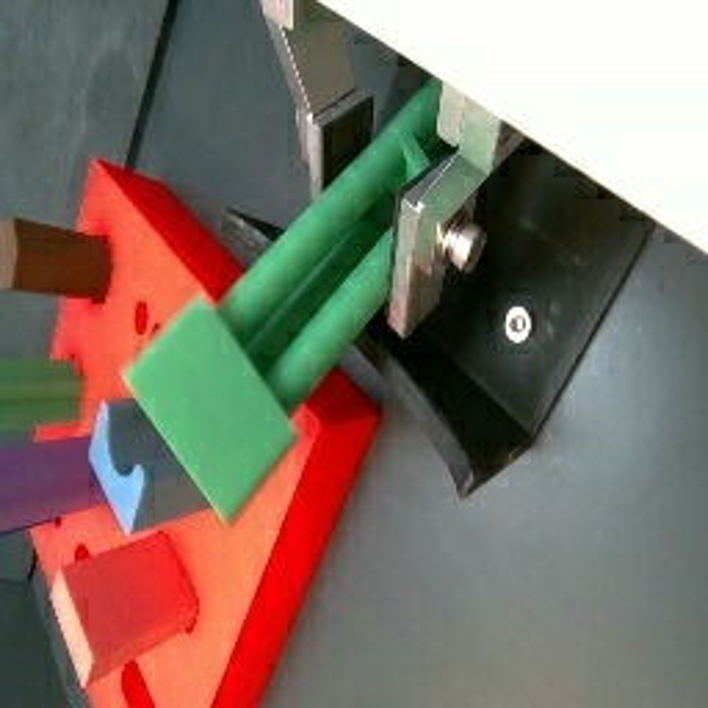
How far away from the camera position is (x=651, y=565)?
15.1cm

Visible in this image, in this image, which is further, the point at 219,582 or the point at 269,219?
the point at 269,219

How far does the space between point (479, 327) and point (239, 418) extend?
10.9cm

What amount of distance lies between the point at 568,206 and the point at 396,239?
3.07 inches

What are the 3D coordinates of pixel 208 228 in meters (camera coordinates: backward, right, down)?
(-0.293, -0.093, -0.065)

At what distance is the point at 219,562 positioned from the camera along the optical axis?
0.685 ft

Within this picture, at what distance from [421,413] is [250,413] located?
0.176 feet

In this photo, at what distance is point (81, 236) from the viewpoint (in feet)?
0.85

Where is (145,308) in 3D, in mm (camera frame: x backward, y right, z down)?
(-256, -119, -22)

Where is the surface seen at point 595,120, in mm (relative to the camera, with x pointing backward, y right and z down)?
(-63, 37, -26)

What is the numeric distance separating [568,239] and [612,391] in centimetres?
4.5

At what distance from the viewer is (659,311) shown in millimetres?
151

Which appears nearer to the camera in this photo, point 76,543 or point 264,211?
point 264,211

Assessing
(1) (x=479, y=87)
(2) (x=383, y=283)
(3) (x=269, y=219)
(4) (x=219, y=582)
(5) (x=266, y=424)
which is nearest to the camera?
(1) (x=479, y=87)

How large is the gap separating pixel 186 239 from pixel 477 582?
21.1cm

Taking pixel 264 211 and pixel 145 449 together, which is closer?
pixel 145 449

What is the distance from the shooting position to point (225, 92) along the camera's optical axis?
0.28 meters

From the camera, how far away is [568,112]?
0.07 meters

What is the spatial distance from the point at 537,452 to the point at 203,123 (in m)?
0.26

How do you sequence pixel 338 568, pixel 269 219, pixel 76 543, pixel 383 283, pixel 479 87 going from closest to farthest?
1. pixel 479 87
2. pixel 383 283
3. pixel 338 568
4. pixel 269 219
5. pixel 76 543

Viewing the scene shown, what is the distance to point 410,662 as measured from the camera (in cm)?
20.4

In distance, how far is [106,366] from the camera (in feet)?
0.89

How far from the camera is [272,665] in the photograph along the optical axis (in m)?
0.25
